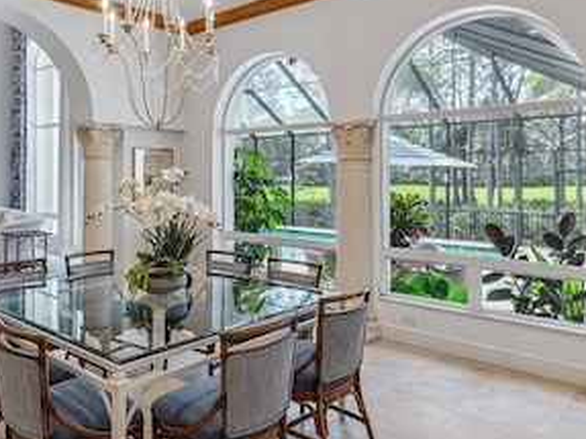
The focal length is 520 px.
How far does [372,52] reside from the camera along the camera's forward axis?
4.64 meters

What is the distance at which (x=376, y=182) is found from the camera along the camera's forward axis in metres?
4.89

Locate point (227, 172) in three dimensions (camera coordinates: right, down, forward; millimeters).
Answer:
(-815, -573, 6033)

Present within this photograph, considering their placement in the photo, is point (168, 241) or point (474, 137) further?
point (474, 137)

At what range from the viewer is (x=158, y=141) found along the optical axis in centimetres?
595

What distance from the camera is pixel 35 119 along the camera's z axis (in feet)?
32.6

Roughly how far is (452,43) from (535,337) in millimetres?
2432

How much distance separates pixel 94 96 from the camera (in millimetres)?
5064

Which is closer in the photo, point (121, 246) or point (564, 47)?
point (564, 47)

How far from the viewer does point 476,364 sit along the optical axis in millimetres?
4392

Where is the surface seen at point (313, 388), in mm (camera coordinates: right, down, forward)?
(73, 845, 2755)

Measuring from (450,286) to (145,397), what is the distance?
3.00 m

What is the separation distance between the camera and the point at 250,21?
17.8 feet

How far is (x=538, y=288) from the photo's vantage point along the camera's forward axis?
4368 mm

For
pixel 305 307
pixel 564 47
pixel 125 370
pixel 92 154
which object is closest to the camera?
pixel 125 370

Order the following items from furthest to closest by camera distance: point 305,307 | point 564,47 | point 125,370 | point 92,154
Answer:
point 92,154 > point 564,47 > point 305,307 > point 125,370

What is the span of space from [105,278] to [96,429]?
1.47m

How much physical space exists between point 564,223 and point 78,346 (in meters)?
3.67

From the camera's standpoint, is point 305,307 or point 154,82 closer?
point 305,307

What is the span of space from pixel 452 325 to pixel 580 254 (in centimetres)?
108

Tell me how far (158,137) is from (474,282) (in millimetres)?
3682

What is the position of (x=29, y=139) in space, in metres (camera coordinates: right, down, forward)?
(-5.48, -1.65, 9.87)

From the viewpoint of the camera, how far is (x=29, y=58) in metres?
9.64
